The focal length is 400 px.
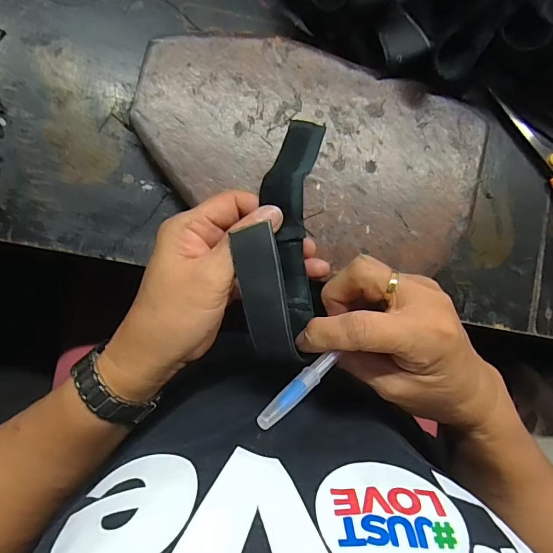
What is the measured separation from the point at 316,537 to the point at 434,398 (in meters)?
0.097

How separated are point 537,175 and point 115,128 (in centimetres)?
36.0

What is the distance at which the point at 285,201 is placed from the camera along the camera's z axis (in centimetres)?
24.4

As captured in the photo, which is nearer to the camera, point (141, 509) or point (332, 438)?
point (141, 509)

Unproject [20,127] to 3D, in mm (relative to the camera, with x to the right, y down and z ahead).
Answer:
(-183, -107, 288)

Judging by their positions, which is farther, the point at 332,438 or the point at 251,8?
the point at 251,8

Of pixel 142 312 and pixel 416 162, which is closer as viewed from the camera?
pixel 142 312

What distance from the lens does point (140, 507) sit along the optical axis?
0.175m

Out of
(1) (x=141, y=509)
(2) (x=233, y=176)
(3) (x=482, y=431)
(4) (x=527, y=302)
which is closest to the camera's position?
(1) (x=141, y=509)

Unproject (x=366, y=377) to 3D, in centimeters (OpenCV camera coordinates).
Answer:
(5.2, 5.9, 23.6)

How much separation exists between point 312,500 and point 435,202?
0.777 ft

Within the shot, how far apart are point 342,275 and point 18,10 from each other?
30.0cm

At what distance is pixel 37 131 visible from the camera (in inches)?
11.46

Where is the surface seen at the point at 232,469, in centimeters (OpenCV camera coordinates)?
(-2.2, 9.5, 19.8)

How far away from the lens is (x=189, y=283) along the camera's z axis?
22.2cm

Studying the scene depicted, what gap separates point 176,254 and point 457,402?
179 millimetres

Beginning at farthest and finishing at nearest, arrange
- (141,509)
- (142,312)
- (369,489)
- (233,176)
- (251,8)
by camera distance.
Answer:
1. (251,8)
2. (233,176)
3. (142,312)
4. (369,489)
5. (141,509)

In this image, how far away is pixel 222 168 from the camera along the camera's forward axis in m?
0.292

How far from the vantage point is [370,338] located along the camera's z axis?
20.8 cm

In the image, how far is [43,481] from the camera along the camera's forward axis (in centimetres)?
23.5

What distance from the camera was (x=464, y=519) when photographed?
0.194m

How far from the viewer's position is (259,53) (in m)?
0.301

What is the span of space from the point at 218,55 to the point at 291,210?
5.61 inches
